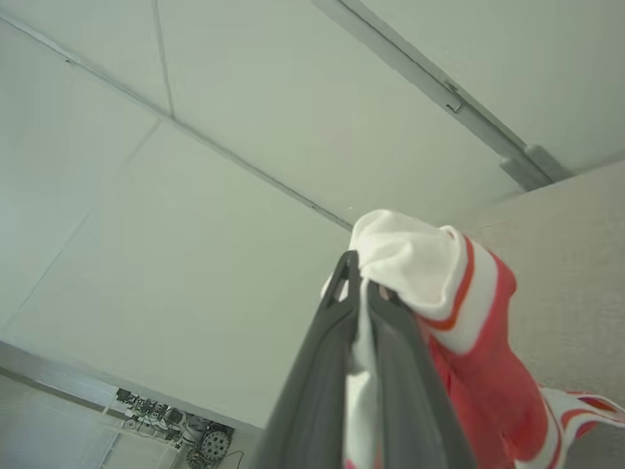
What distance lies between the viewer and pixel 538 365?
10.74 inches

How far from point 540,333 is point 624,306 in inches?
2.96

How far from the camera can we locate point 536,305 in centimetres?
30.1

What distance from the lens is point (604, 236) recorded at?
0.271 metres

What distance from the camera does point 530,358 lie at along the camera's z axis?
283mm

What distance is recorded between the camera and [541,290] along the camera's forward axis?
0.998 feet

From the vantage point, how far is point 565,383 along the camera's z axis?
24.6cm

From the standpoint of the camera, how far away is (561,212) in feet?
1.062

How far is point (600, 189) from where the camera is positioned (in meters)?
0.295

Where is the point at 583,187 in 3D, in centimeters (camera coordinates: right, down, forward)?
(29.3, -5.1, 31.4)

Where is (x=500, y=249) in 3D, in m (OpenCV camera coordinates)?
(0.235, 0.018, 0.378)

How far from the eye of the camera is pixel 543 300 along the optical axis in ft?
0.972

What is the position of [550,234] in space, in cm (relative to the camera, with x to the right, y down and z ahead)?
(26.0, 0.0, 32.3)
